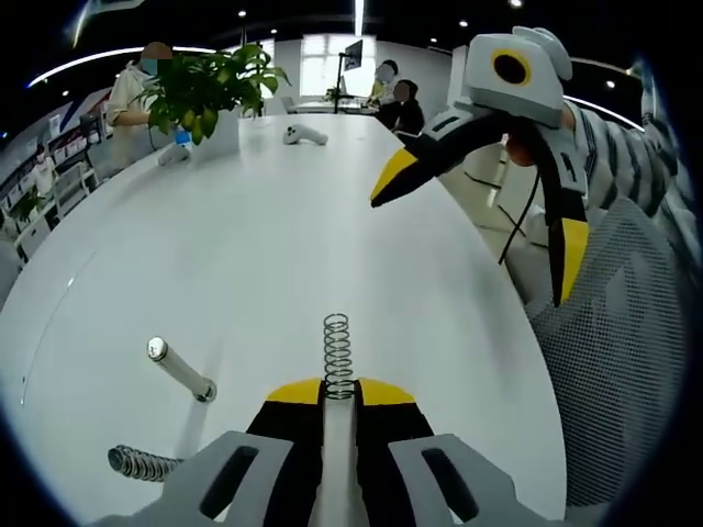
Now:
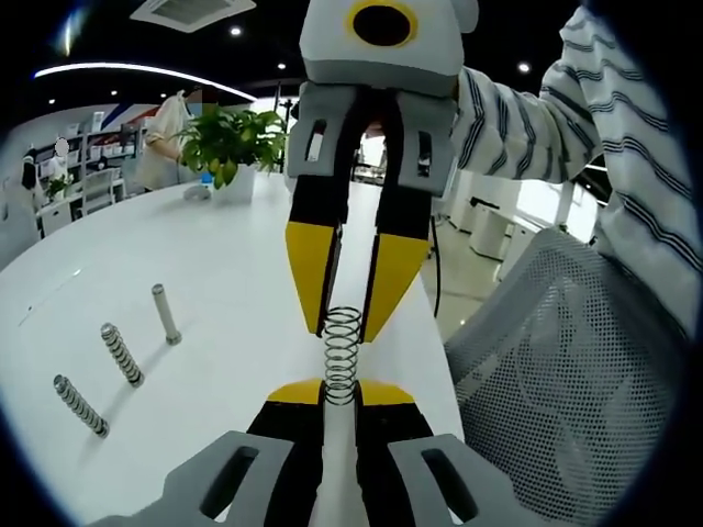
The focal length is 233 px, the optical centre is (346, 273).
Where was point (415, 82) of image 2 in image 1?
moved
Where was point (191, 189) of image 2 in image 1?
[166, 153]
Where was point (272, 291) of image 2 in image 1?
[314, 270]
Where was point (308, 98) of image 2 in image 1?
moved
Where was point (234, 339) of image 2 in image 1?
[292, 369]
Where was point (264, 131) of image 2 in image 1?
[244, 68]
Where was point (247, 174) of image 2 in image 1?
[230, 120]
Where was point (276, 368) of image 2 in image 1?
hidden
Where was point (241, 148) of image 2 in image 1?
[218, 93]
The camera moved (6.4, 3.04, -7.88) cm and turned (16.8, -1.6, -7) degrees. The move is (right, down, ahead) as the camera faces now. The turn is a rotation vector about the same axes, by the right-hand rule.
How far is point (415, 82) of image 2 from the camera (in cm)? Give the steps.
Same point in image 1: it moved, so can't triangulate
Estimated depth ~ 8.5 cm
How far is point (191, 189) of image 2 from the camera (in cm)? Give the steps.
Same point in image 1: (166, 153)
Lens distortion: too large to triangulate
Estimated depth ~ 68.7 cm
